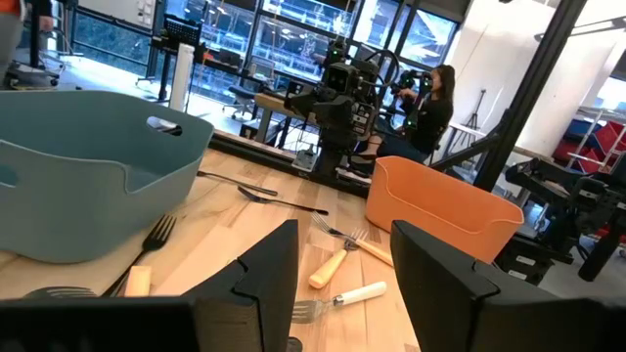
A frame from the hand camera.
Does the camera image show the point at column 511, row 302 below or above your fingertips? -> Below
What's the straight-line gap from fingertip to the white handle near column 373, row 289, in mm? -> 311 millimetres
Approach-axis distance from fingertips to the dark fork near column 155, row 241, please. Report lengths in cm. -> 22.1 centimetres
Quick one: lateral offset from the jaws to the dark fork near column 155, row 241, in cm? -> Left by 19.7 centimetres
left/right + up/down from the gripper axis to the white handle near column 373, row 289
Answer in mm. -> Right by 59 millimetres, down by 207 millimetres
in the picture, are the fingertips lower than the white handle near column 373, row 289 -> No
